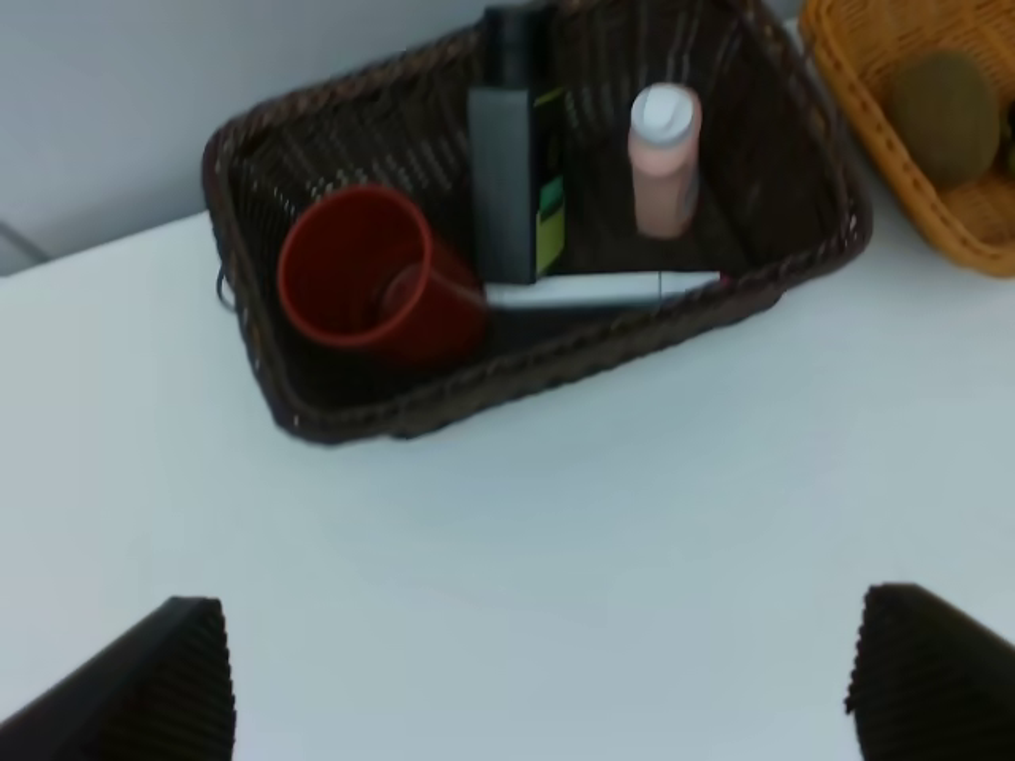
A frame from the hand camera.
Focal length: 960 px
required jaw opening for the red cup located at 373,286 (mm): 73
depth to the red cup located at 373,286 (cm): 52.5
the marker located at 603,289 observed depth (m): 0.520
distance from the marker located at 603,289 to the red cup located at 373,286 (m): 0.125
